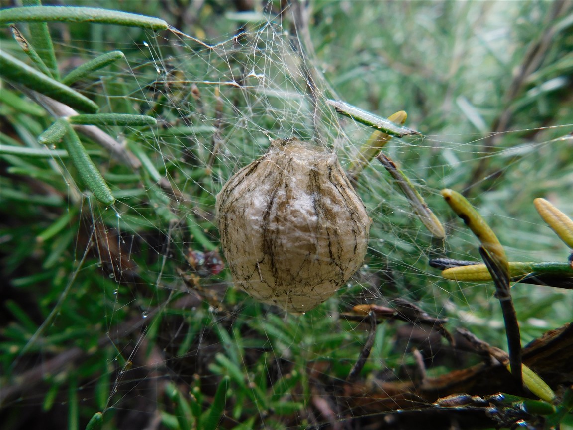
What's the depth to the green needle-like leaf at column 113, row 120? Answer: 6.1 centimeters
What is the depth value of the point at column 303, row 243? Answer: 5.5 centimeters
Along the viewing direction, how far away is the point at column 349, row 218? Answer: 5.8 centimeters
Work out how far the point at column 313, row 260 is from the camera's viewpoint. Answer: 5.5 centimeters
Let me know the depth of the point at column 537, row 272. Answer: 5.5 centimeters
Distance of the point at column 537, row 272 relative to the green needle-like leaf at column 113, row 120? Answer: 6.1 centimeters
